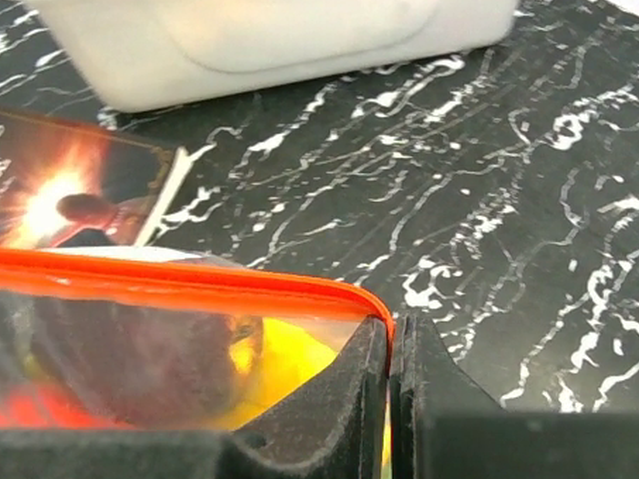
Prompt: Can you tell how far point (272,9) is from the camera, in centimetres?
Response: 47.6

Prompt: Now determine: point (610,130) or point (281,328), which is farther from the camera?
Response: point (610,130)

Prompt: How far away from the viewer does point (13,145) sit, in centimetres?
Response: 53.8

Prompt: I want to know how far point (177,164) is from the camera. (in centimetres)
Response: 50.9

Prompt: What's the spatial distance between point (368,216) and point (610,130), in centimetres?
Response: 22.3

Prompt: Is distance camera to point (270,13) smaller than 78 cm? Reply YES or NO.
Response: YES

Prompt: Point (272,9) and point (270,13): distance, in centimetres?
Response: 0.5

